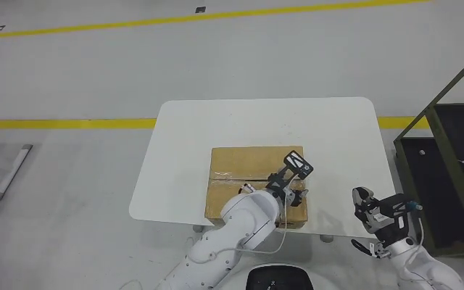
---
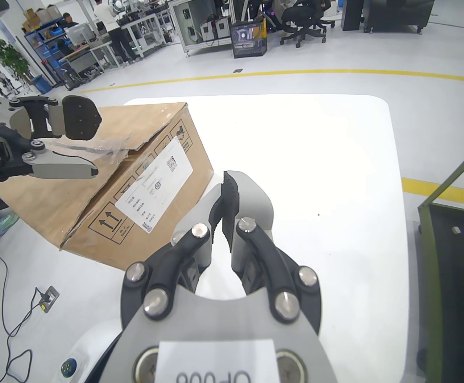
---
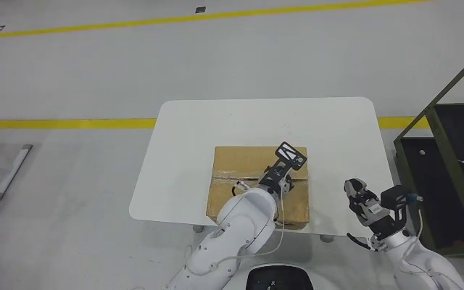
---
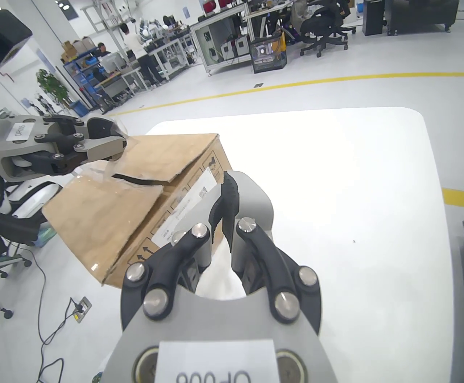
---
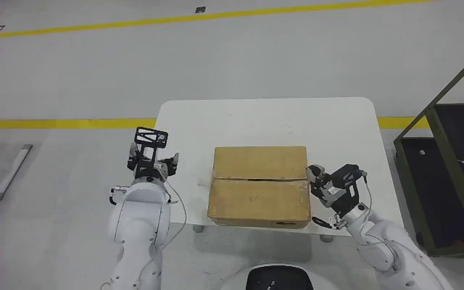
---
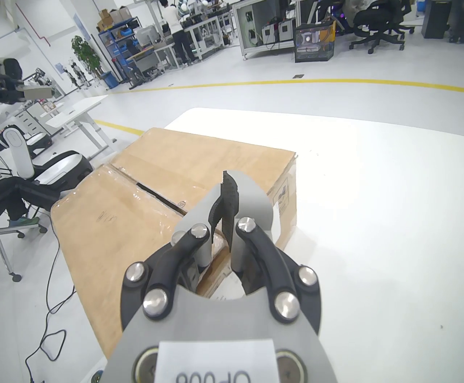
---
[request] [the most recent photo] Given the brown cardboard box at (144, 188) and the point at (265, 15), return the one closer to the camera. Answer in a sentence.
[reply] Between the point at (265, 15) and the brown cardboard box at (144, 188), the nearer to the camera turns out to be the brown cardboard box at (144, 188).
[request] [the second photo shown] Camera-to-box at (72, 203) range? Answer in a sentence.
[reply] The camera sees the box at (72, 203) at a depth of 18.2 centimeters.
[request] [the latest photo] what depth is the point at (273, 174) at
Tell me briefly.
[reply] The depth of the point at (273, 174) is 17.6 centimeters.
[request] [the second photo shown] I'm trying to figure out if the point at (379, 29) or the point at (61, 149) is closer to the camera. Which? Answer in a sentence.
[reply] Of the point at (379, 29) and the point at (61, 149), the one in front from the camera's view is the point at (61, 149).
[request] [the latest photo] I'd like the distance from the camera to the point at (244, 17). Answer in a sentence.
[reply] In camera coordinates, the point at (244, 17) has a depth of 288.0 centimeters.
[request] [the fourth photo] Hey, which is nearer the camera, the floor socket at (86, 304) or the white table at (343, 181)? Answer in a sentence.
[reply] Of the floor socket at (86, 304) and the white table at (343, 181), the shallower in depth is the white table.
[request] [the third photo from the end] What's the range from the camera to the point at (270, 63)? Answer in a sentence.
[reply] The point at (270, 63) lies at roughly 261.0 centimeters from the camera.
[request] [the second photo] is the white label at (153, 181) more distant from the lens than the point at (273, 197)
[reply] No
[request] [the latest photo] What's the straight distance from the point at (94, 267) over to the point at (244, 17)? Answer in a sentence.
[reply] The segment joining the point at (94, 267) and the point at (244, 17) has a length of 407.2 centimeters.
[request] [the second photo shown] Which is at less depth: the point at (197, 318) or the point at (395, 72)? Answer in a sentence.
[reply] Between the point at (197, 318) and the point at (395, 72), the one closer to the camera is the point at (197, 318).
